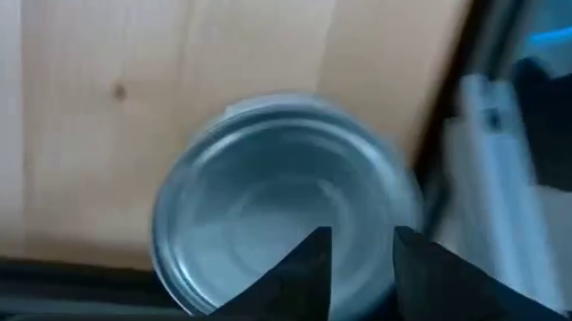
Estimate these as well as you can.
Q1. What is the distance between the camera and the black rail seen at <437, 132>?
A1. 15.5 centimetres

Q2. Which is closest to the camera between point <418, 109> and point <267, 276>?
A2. point <267, 276>

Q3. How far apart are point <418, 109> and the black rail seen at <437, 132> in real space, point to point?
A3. 1.6 centimetres

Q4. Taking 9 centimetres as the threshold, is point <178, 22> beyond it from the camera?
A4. yes

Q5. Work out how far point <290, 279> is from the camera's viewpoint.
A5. 6.9 centimetres

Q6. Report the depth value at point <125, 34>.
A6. 13.0 centimetres

